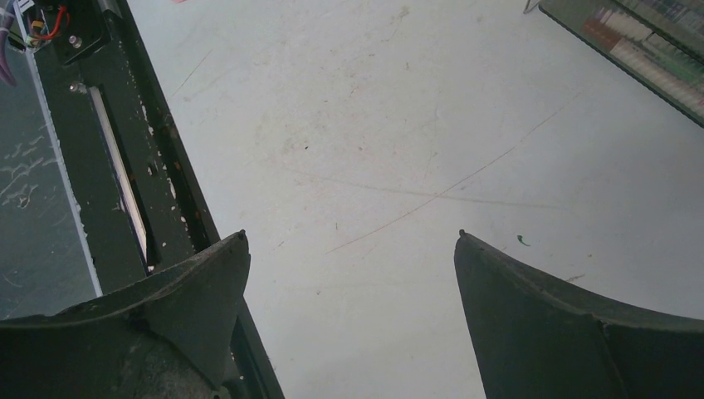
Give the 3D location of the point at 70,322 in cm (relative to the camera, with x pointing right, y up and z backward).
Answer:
(-4.9, -2.1, -6.1)

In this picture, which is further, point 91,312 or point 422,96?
point 422,96

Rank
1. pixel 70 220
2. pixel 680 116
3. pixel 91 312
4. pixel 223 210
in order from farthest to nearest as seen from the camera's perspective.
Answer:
pixel 70 220 → pixel 223 210 → pixel 680 116 → pixel 91 312

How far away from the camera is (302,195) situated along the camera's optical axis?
1.138 ft

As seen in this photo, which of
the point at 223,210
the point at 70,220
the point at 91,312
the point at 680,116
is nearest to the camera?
the point at 91,312

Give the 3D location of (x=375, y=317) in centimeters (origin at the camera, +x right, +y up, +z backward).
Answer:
(1.8, -10.4, -31.6)

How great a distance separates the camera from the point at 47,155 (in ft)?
1.382

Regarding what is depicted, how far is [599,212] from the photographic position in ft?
0.937

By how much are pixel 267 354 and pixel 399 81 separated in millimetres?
286

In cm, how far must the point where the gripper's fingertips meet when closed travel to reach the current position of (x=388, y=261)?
17.8

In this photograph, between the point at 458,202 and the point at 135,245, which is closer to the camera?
the point at 458,202

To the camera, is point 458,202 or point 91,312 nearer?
point 91,312

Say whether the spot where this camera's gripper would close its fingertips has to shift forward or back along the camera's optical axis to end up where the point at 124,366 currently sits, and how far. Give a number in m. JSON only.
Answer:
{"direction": "back", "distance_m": 0.082}

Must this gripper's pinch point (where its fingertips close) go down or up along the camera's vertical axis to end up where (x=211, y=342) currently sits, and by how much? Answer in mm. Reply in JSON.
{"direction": "down", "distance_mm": 26}

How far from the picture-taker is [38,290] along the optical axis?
401 millimetres

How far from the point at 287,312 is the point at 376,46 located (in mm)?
268

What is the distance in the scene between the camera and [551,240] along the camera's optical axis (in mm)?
291

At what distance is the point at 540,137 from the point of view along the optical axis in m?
0.304

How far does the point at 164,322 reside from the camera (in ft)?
0.268

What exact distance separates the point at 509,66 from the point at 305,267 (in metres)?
0.260

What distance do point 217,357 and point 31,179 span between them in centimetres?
46.7

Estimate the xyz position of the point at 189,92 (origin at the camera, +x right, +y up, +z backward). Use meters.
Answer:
(-0.182, 0.118, -0.393)

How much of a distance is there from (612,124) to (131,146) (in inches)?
18.73

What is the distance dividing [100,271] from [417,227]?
33.9 centimetres

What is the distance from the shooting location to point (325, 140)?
0.349m

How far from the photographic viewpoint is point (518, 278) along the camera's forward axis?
94 millimetres

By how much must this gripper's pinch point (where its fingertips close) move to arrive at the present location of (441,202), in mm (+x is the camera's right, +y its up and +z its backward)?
(78, 15, -166)
